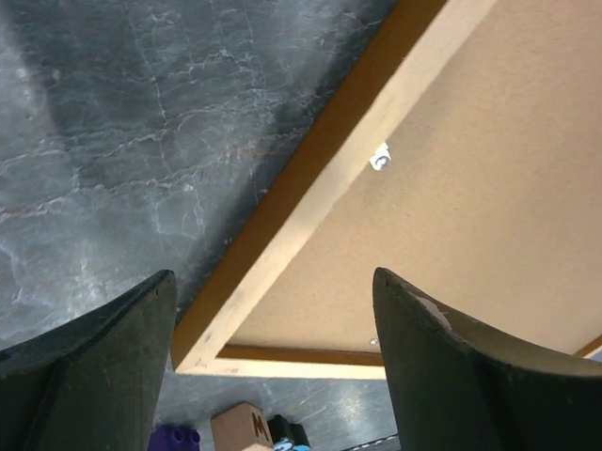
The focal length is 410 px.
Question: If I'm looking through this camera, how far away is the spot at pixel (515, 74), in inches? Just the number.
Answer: 6.1

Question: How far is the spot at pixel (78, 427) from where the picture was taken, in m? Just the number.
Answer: 0.073

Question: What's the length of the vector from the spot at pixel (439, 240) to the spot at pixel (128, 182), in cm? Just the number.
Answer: 15.2

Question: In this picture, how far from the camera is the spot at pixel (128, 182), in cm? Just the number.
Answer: 13.7

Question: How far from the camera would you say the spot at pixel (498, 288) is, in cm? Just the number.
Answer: 27.2

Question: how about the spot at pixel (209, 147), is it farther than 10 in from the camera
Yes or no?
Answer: no

